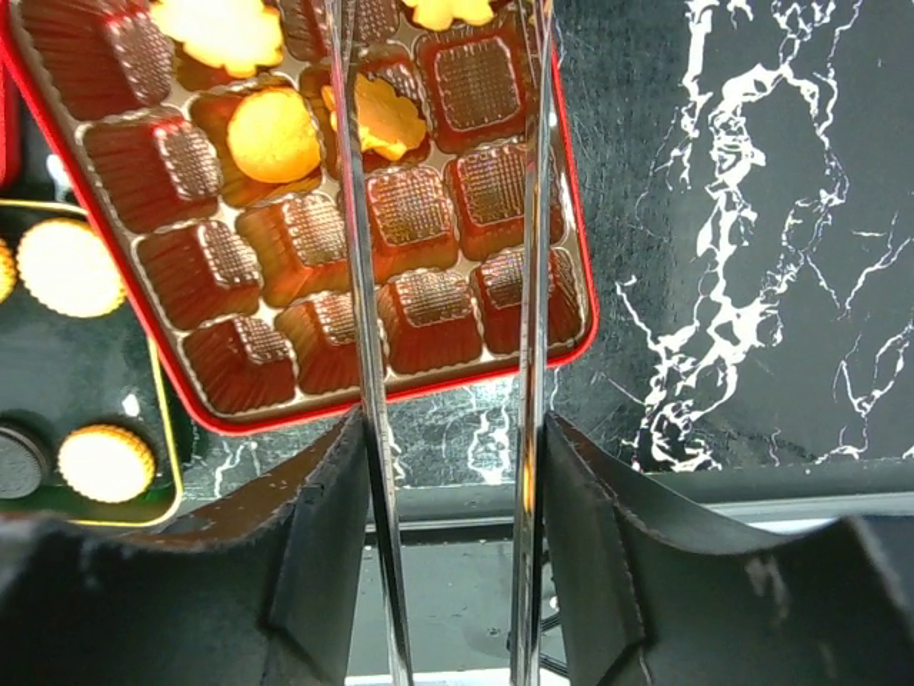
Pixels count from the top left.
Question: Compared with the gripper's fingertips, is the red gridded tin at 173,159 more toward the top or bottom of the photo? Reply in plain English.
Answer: The red gridded tin at 173,159 is nearer the top of the photo than the gripper's fingertips.

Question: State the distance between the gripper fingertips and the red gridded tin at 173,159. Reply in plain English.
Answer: Straight-line range from the fingertips to the red gridded tin at 173,159: 18.4 cm.

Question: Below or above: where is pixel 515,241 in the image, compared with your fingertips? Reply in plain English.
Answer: Pixel 515,241 appears above the fingertips in the image.

